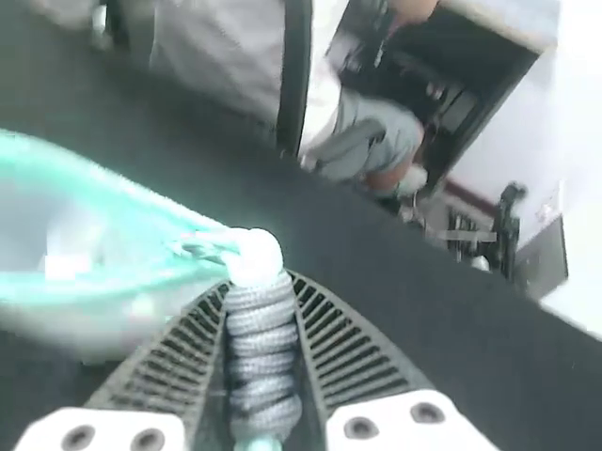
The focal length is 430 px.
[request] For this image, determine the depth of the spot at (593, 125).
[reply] 1.669 m.
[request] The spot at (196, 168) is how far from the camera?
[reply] 0.472 m.
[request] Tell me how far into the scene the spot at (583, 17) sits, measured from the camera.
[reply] 1.491 m.
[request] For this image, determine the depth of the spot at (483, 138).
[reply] 1.910 m.
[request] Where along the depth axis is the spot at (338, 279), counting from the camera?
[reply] 0.423 m.
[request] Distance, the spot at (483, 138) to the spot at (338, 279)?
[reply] 1.738 m.
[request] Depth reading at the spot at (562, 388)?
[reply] 0.415 m.
